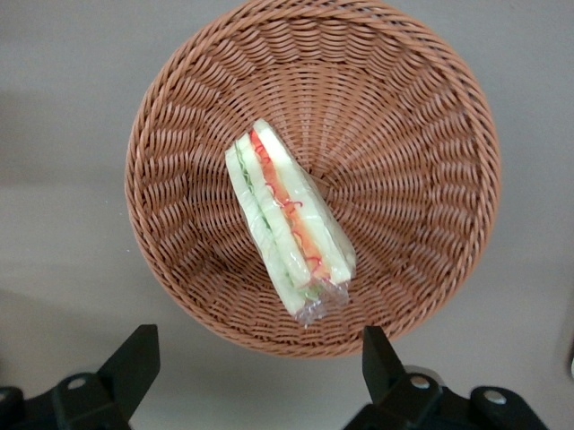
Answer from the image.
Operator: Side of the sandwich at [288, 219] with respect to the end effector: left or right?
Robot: right
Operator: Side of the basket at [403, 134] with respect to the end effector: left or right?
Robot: right
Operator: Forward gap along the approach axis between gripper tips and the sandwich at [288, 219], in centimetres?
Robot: about 7.5 cm
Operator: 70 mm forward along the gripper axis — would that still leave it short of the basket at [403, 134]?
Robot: yes
